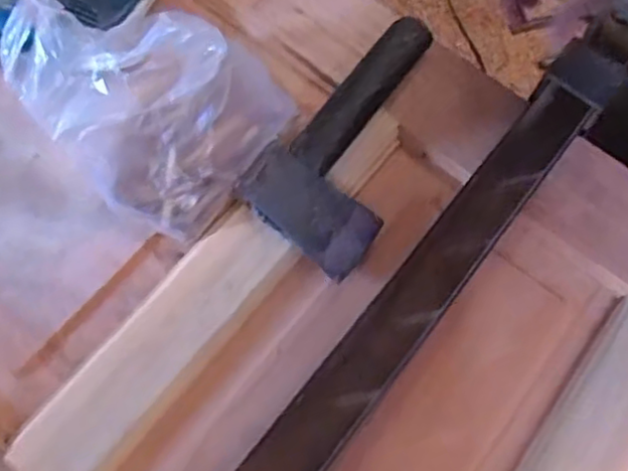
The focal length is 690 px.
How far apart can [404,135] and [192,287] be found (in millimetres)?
230

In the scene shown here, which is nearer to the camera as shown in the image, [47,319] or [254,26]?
[47,319]

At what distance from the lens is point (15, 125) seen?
0.62 meters

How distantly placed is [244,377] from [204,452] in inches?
2.45

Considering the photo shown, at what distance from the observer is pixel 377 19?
0.65 metres

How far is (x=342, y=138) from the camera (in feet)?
1.93

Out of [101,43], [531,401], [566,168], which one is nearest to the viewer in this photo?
[101,43]

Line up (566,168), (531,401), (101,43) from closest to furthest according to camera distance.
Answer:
(101,43)
(531,401)
(566,168)

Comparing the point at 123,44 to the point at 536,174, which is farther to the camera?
the point at 536,174

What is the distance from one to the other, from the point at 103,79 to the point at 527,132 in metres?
0.36

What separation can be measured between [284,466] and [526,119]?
0.35 m

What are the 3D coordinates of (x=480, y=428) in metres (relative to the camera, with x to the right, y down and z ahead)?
(0.131, 0.150, 0.542)

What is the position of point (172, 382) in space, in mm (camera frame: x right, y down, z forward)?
(-107, 111, 528)

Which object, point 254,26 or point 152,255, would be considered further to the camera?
point 254,26

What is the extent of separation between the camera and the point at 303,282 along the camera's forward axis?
56.9 cm

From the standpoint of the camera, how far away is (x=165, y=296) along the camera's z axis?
56.0 centimetres

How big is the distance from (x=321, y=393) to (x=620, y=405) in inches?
9.52

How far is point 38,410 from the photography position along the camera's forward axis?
525 millimetres

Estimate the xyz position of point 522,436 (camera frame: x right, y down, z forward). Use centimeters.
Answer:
(16.4, 15.7, 54.1)

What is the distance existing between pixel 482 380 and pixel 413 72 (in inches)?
11.18

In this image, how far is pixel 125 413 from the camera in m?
0.52

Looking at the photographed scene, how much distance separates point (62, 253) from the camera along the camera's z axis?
56.5 cm

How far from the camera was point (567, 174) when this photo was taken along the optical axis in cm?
61.2
